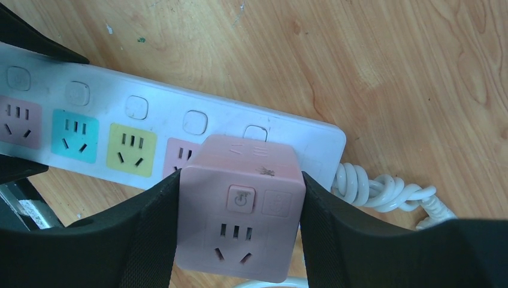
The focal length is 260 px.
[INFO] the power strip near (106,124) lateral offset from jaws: left by 9.5 centimetres
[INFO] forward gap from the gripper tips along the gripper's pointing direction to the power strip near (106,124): 4.3 centimetres
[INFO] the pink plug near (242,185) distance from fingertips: 3.0 centimetres
